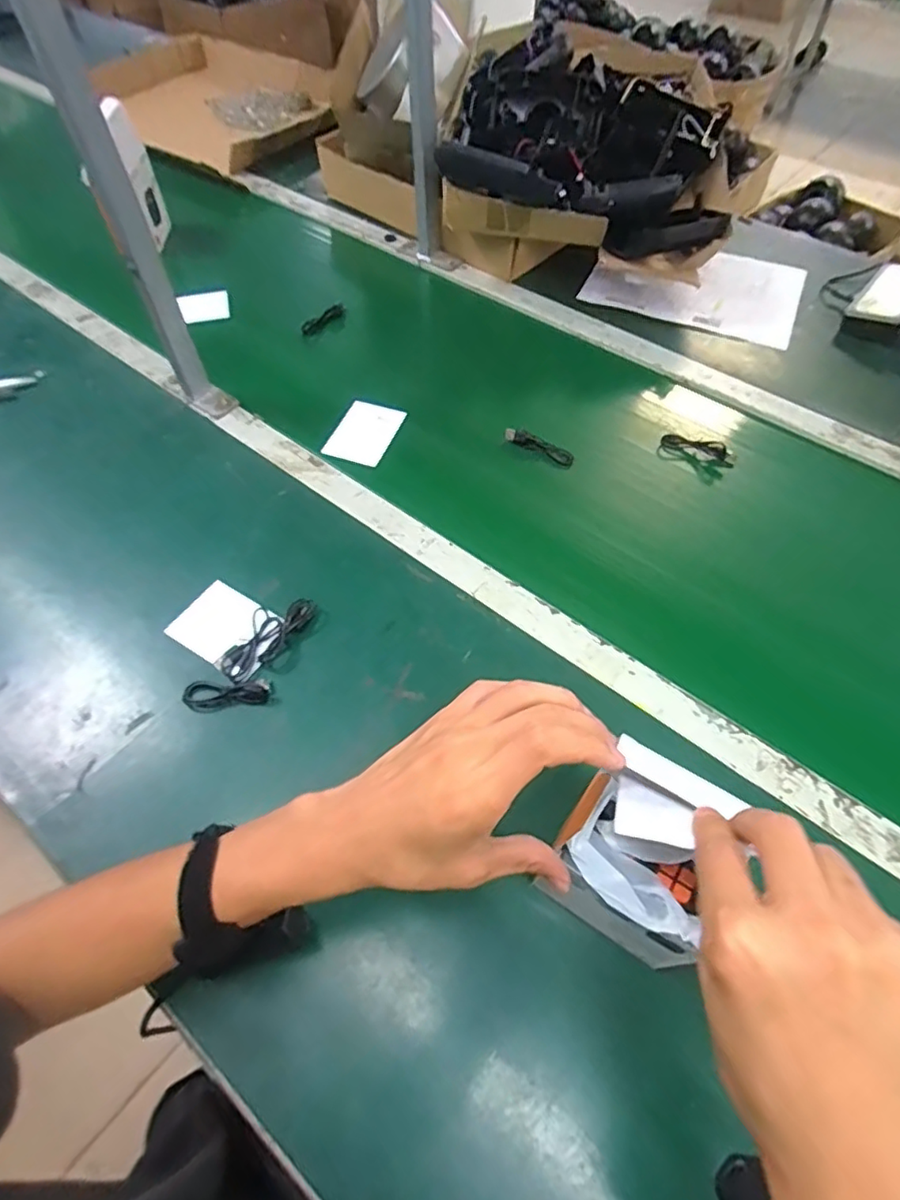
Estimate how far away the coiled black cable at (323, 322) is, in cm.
85.6
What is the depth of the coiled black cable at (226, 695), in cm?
52.5
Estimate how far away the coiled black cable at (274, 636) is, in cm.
55.8
